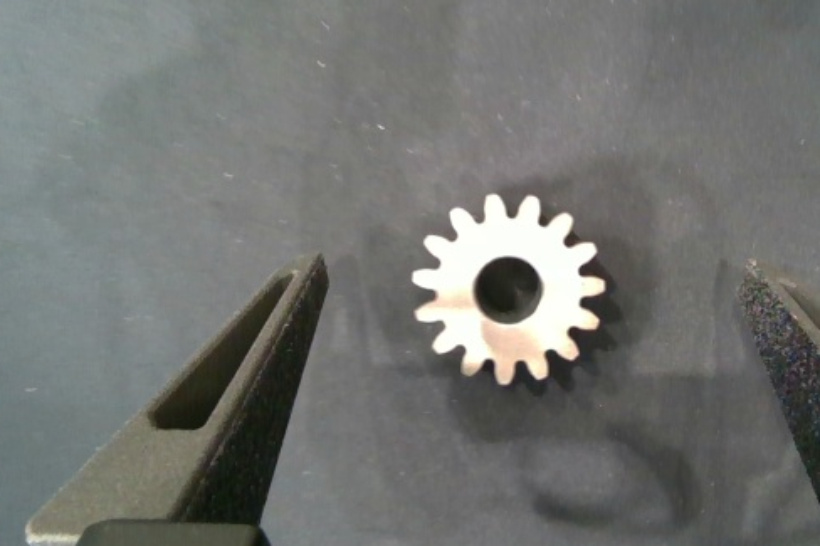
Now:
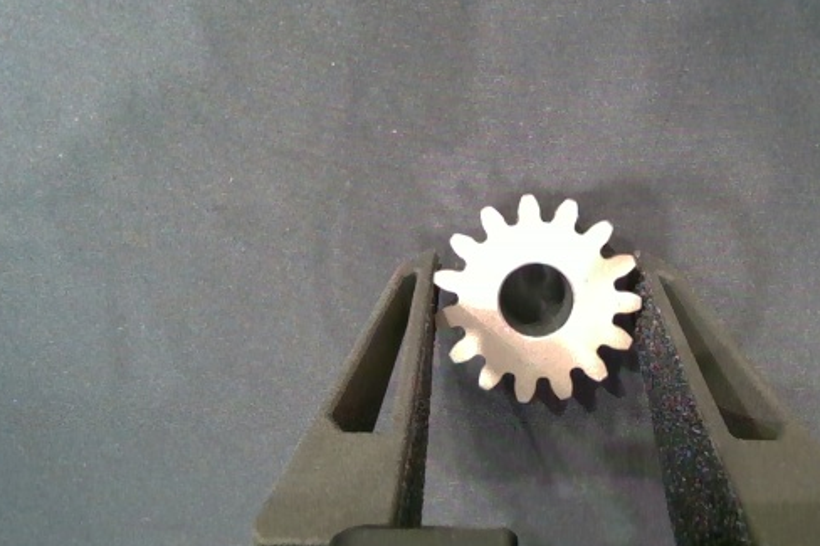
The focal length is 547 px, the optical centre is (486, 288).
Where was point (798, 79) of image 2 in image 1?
[758, 71]
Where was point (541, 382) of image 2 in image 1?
[519, 365]
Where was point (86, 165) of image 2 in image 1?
[90, 166]
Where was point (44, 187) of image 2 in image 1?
[50, 188]
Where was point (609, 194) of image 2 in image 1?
[583, 182]
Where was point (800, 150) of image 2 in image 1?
[760, 137]
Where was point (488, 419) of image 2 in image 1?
[476, 395]
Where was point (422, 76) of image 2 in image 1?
[405, 75]
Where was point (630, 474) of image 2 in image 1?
[610, 443]
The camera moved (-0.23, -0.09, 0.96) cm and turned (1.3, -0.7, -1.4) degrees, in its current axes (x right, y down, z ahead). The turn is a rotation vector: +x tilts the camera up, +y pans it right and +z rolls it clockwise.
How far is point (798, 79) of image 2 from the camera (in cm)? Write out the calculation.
Same point in image 1: (758, 71)
Lens distortion: small
Corrected for the turn = (758, 71) rotated by (-1.3, 0.7, 1.4) degrees = (769, 91)
Parallax in x = 769 - 798 = -29 px
Pixels from centre = 769 - 486 = 283 px
Depth = (focal length * move right - pixels from centre * move ahead) / parallax = (547 * (-0.23) - 283 * 0.96) / (-29) = (-125.81 - 271.68) / (-29) = -397.49 / (-29) = 13.7 cm
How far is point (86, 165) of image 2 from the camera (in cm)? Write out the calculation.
Same point in image 1: (90, 166)
Lens distortion: small
Corrected for the turn = (90, 166) rotated by (-1.3, 0.7, 1.4) degrees = (105, 171)
Parallax in x = 105 - 86 = 19 px
Pixels from centre = 105 - 486 = -381 px
Depth = (focal length * move right - pixels from centre * move ahead) / parallax = (547 * (-0.23) - (-381) * 0.96) / 19 = (-125.81 - (-365.76)) / 19 = 239.95 / 19 = 12.6 cm
